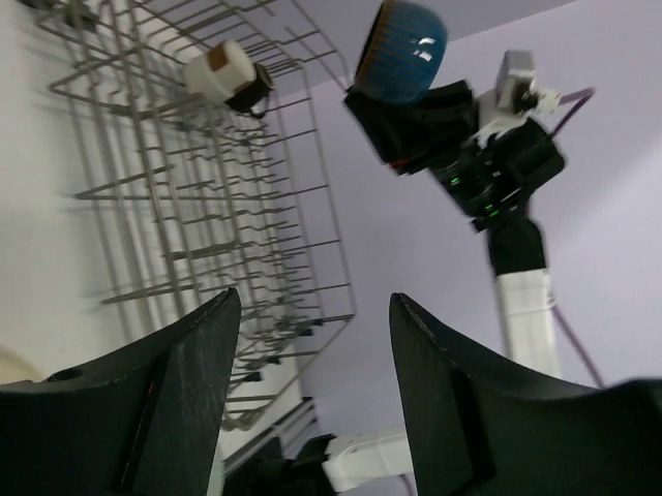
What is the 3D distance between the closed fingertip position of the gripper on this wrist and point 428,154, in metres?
0.30

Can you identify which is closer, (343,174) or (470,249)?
(470,249)

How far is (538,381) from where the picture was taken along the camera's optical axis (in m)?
0.07

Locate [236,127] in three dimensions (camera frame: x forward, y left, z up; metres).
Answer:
(0.746, 0.172, 0.227)

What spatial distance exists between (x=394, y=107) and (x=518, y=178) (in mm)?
159

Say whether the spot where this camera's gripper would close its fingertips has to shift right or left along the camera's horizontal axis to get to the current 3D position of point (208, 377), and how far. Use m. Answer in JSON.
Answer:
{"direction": "left", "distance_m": 0.028}

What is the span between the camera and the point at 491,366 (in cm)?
7.9

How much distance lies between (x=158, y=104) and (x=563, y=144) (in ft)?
2.37

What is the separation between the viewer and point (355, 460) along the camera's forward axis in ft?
1.82

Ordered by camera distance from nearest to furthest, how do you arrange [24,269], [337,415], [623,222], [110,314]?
[24,269] < [110,314] < [623,222] < [337,415]

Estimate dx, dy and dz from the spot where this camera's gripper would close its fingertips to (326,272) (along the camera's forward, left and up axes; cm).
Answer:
(76.9, 0.1, -3.1)

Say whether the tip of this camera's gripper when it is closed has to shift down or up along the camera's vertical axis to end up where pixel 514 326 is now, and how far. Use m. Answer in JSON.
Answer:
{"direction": "down", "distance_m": 0.069}

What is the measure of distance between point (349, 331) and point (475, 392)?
2.784ft

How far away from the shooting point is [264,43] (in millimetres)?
762

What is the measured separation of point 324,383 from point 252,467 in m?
0.31

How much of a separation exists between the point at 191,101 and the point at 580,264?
74.5 cm

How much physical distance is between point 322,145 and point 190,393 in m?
0.88

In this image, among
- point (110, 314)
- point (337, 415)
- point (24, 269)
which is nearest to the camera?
point (24, 269)

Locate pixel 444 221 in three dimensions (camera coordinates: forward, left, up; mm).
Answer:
(843, -239, 60)

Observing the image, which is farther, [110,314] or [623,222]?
[623,222]

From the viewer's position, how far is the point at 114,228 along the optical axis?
47.8 centimetres

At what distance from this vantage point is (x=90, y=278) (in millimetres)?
435

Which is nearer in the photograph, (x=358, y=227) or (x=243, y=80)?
(x=243, y=80)

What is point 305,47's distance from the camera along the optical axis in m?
0.79

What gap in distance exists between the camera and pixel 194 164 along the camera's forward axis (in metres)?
0.62

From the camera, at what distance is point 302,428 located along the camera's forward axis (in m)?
0.85

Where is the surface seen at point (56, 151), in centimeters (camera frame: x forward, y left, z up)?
(42.3, 28.8, 10.5)
